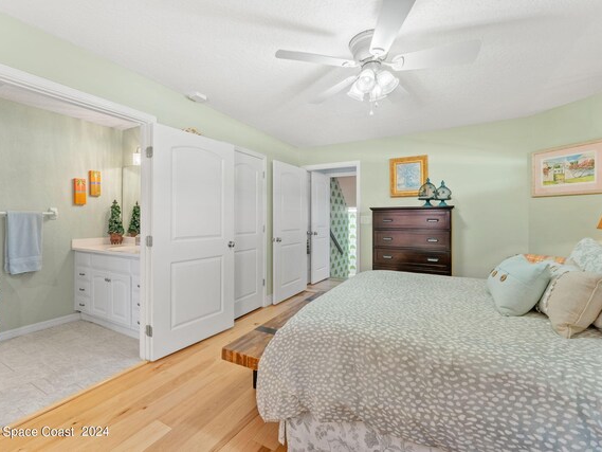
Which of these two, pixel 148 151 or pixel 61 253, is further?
pixel 61 253

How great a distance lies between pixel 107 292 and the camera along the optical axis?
287 centimetres

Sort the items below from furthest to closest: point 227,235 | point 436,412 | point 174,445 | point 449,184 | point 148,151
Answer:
point 449,184
point 227,235
point 148,151
point 174,445
point 436,412

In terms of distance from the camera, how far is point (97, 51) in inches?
75.1

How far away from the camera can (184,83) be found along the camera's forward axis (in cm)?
234

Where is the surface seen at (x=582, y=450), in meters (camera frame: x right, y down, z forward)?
(0.85, 0.68, 0.85)

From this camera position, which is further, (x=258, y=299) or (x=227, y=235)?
(x=258, y=299)

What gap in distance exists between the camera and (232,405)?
173cm

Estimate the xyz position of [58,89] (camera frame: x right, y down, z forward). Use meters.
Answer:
(-1.54, -0.87, 1.75)

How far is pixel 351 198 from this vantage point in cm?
645

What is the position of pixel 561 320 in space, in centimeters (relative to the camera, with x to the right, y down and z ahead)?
(109, 39, 117)

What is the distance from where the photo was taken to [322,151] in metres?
4.34

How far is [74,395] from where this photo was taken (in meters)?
1.80

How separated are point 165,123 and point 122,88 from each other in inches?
15.6

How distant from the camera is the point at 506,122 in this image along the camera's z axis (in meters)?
3.21

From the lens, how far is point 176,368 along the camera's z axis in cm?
216

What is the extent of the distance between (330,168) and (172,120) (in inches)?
99.2

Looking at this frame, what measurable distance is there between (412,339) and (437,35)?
1786 millimetres

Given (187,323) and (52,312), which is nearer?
(187,323)

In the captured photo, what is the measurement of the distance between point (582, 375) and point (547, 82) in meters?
2.47

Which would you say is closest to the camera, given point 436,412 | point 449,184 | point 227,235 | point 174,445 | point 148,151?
point 436,412

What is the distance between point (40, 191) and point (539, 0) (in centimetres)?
436

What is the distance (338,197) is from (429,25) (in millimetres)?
4157
